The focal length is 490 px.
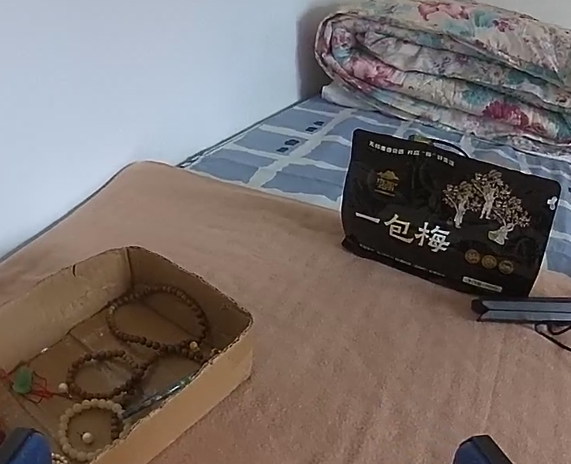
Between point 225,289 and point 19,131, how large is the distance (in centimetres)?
31.5

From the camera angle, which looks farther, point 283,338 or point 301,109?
point 301,109

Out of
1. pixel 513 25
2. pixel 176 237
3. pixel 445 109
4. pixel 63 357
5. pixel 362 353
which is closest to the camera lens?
pixel 63 357

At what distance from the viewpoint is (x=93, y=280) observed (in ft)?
1.41

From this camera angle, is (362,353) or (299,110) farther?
(299,110)

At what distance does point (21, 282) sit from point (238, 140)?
560 millimetres

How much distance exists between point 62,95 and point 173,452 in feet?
1.52

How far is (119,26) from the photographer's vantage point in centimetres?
61.5

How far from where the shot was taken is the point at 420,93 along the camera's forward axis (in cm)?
111.9

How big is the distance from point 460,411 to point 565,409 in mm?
117

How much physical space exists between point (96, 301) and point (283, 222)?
27.6 cm

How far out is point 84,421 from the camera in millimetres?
332

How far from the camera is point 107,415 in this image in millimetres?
340

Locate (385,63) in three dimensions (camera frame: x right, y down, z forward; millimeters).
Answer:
(247, -415, 1127)

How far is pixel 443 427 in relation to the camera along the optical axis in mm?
361

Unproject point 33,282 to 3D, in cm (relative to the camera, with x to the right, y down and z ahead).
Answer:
(-27.9, 5.0, 48.6)

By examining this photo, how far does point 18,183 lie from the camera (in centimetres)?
53.2

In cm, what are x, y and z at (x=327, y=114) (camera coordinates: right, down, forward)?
(10.3, -28.3, 114.7)

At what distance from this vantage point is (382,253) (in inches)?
22.19

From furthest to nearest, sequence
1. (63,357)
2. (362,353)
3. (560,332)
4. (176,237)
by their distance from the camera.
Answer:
(176,237) > (560,332) > (362,353) > (63,357)

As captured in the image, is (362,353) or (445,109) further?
(445,109)

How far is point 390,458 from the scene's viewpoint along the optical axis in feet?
1.09

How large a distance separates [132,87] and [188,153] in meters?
0.20
